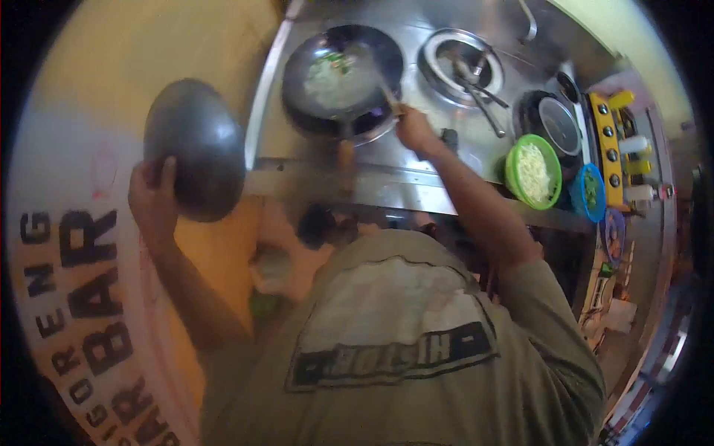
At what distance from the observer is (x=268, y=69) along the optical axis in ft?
2.087

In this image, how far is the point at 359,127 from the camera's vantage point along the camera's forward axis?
644 millimetres

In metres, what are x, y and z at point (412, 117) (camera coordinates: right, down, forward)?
(0.105, -0.200, 0.399)

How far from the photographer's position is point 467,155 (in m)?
0.679

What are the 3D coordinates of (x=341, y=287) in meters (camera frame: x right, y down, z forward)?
(-0.020, 0.082, 0.276)

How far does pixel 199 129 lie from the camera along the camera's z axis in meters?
0.236

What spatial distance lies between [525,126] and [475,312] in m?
0.762

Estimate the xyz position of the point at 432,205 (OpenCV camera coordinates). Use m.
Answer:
(0.281, -0.062, 0.838)

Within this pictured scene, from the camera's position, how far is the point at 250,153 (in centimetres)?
66.1

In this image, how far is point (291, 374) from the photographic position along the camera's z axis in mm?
182

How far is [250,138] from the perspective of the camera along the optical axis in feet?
2.145

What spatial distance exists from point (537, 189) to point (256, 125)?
0.928 metres

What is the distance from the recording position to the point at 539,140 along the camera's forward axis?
561mm

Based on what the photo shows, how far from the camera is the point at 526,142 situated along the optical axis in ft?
1.861
